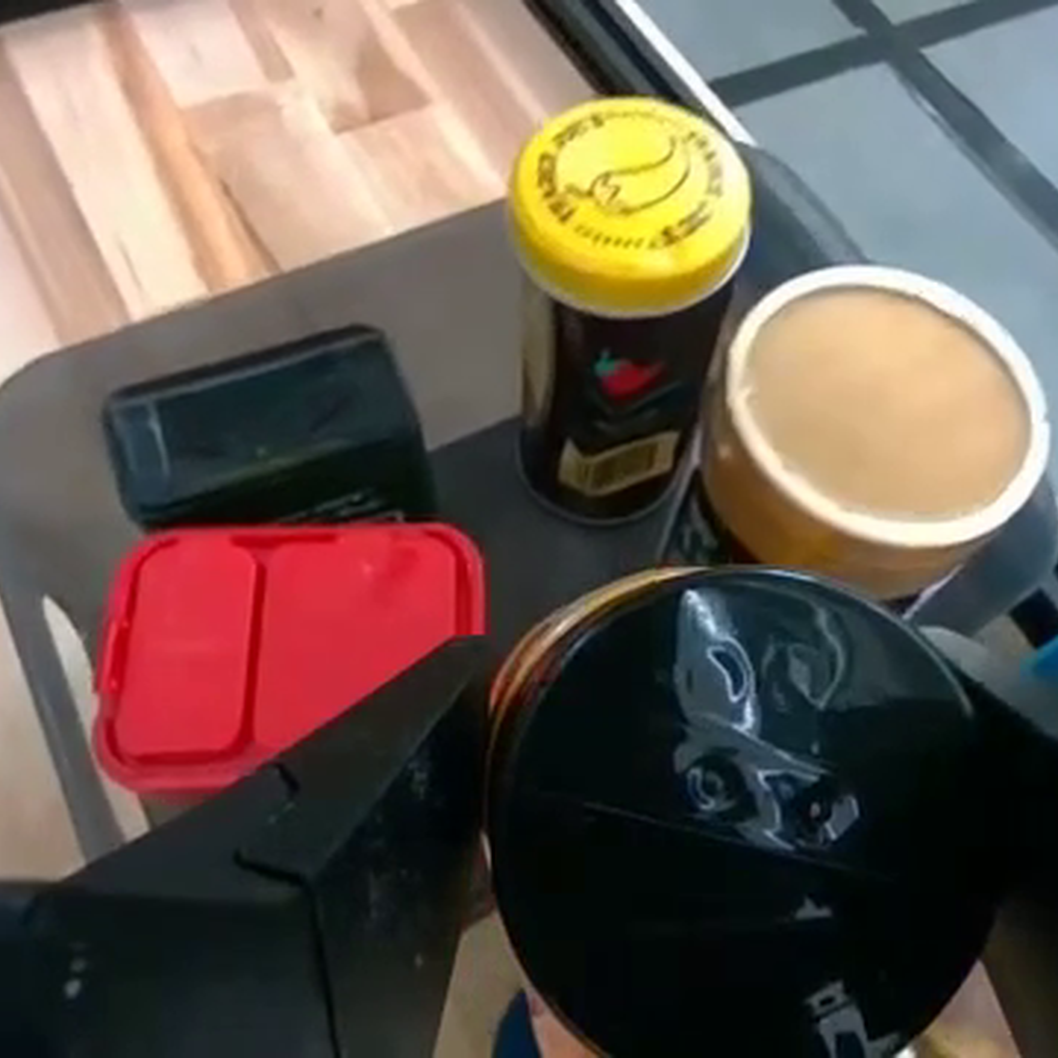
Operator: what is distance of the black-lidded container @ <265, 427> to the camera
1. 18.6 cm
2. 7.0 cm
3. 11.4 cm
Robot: 1
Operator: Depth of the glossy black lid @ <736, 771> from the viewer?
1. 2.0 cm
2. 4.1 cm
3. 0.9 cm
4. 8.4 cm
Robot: 4
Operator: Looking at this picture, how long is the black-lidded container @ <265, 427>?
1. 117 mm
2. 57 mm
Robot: 2
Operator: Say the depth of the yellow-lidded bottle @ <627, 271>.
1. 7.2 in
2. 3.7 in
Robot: 1
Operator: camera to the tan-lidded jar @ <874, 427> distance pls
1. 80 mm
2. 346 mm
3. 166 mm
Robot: 3
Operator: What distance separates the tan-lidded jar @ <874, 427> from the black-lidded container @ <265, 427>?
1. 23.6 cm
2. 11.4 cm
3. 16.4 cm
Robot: 2
